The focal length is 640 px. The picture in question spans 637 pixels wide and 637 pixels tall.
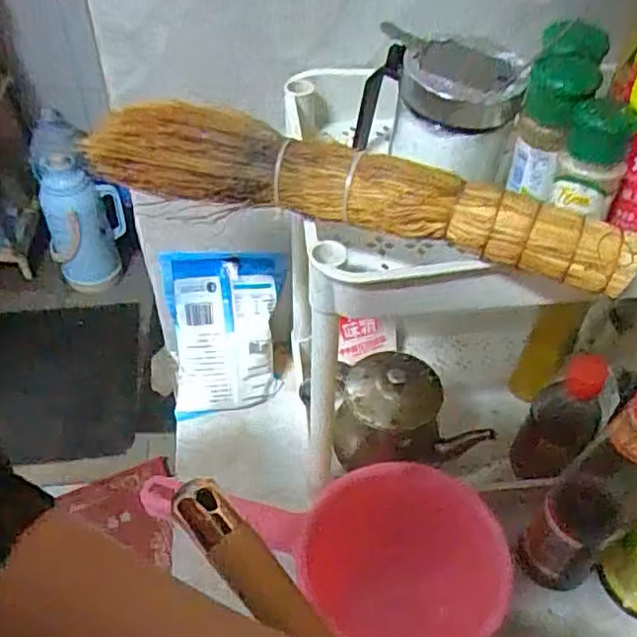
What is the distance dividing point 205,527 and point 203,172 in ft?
0.674

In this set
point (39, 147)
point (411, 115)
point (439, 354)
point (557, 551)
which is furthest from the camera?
point (39, 147)

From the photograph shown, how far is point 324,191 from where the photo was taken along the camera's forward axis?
0.358 m

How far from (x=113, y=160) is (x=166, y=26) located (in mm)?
211

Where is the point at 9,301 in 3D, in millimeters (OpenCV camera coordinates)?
(-861, -44, 1840)

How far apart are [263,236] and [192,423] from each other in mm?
204

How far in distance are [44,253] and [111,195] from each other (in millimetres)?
273

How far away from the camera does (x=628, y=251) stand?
0.323 meters

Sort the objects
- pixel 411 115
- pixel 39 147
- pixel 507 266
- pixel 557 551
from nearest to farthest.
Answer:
pixel 507 266, pixel 411 115, pixel 557 551, pixel 39 147

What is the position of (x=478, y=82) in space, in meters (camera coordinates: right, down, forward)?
(0.105, -0.152, 0.435)

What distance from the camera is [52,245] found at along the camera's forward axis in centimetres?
177.3

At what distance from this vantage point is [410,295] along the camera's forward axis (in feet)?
1.226

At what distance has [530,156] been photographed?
1.331ft

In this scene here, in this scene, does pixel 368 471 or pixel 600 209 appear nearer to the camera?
pixel 600 209

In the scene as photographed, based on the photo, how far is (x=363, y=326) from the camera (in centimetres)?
65.7

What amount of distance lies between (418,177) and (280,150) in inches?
3.02

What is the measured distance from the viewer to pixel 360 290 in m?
0.367

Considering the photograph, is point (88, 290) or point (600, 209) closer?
point (600, 209)

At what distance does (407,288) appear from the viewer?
369mm

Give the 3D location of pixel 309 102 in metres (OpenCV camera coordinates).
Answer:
(-0.006, -0.159, 0.497)

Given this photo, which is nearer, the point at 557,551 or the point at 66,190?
the point at 557,551

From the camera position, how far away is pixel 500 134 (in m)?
0.413

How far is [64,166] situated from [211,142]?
4.765 ft
